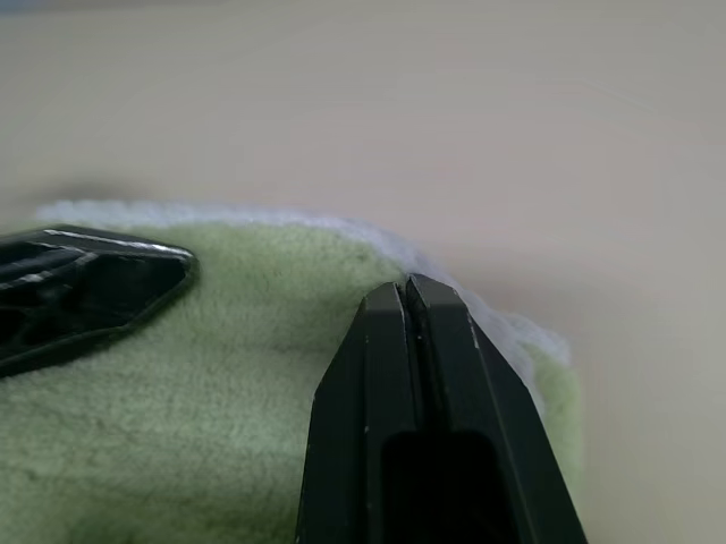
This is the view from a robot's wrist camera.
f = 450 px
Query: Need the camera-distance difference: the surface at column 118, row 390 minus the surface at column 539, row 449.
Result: 0.037 meters
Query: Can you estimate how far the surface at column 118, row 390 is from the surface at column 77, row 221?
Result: 0.053 meters
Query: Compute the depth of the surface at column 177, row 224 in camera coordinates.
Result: 0.116 meters
